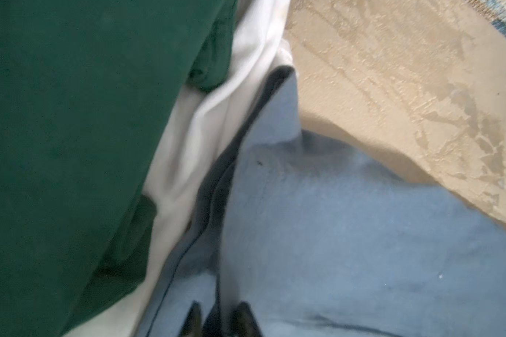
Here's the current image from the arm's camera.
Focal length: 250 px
The hand-frame displacement from the fingertips to the dark green t-shirt at pixel column 14, row 131 is 61 millimeters left, 65 millimeters up and 11 millimeters forward.
